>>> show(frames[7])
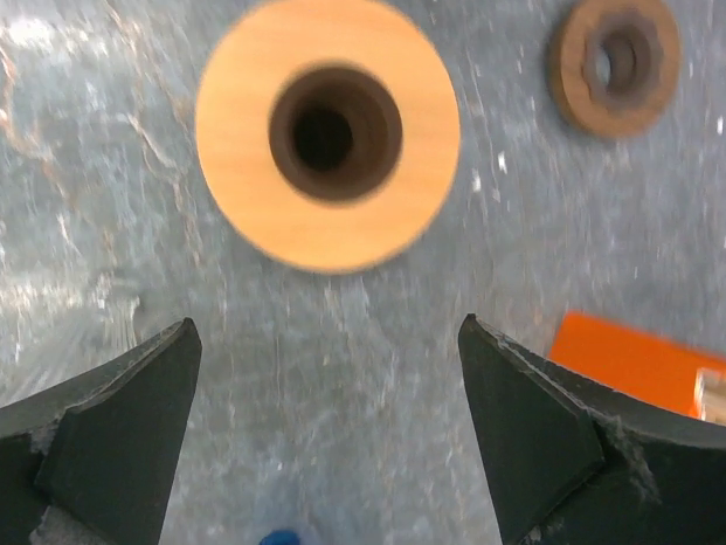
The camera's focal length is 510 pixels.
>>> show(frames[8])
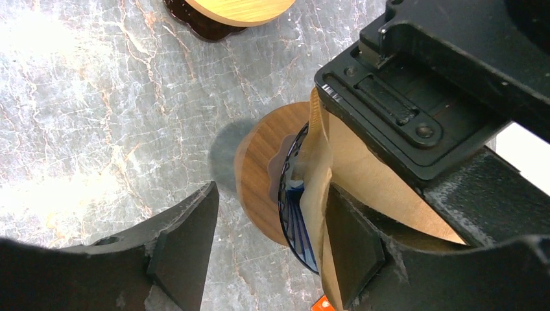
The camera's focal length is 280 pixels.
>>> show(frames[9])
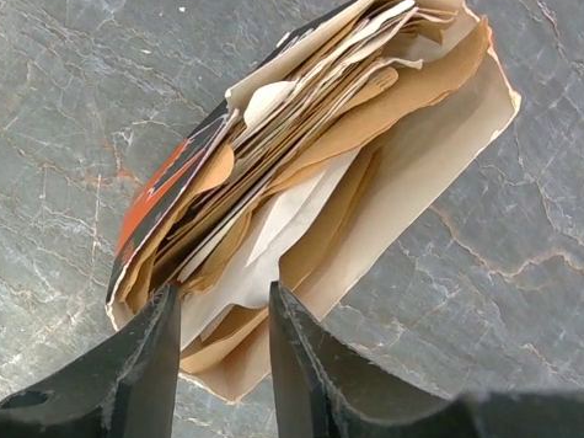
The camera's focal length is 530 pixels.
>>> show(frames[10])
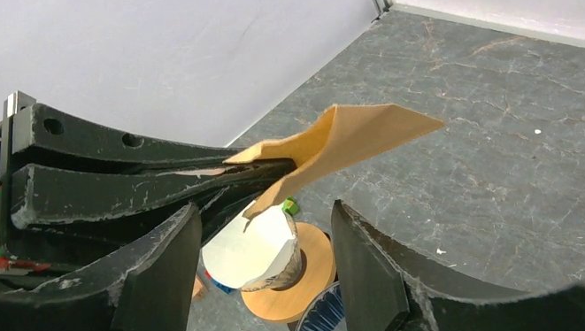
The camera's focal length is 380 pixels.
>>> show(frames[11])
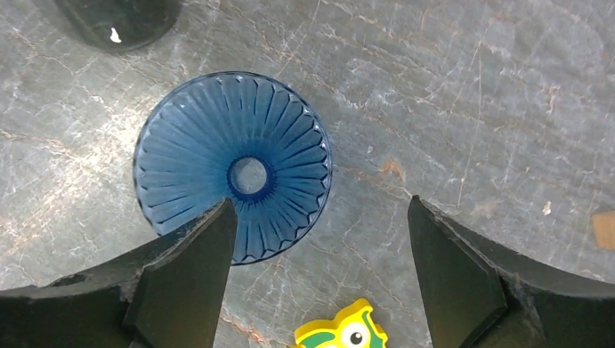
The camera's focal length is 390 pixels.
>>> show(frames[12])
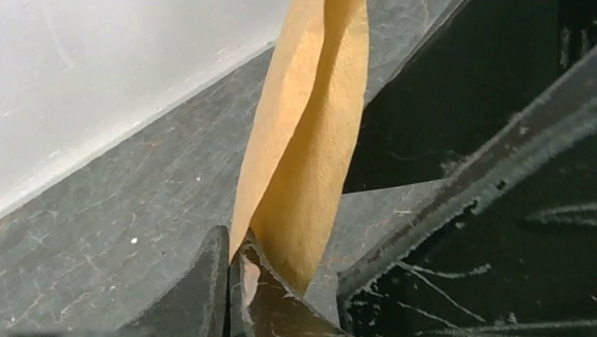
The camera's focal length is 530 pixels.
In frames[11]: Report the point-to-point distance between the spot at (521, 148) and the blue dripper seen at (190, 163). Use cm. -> About 23.7 cm.
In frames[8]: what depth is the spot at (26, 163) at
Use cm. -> About 24.1 cm.
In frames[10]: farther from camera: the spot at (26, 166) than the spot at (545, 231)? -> No.
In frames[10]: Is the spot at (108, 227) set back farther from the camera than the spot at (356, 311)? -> Yes.
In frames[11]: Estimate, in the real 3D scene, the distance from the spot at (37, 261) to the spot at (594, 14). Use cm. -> About 44.5 cm.
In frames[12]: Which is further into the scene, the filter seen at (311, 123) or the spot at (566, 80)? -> The filter seen at (311, 123).
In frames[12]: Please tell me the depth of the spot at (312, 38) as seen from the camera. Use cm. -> About 11.4 cm.
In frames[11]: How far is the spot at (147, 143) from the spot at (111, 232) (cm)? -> About 10.3 cm.
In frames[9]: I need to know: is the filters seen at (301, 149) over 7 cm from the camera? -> Yes.
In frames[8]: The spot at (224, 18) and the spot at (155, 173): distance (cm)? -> About 16.4 cm.
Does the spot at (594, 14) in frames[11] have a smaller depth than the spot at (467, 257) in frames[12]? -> No.
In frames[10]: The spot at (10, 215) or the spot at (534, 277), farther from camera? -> The spot at (534, 277).
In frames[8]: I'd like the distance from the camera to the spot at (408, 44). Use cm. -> About 7.8 cm.
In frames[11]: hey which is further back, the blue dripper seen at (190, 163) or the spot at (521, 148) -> The spot at (521, 148).
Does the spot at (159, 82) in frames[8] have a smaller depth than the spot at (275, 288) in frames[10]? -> Yes.
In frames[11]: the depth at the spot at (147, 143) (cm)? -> About 18.8 cm.
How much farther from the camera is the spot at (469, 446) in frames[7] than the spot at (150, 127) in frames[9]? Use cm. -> 12.3 cm.
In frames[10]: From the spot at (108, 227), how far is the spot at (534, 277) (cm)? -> About 41.2 cm.
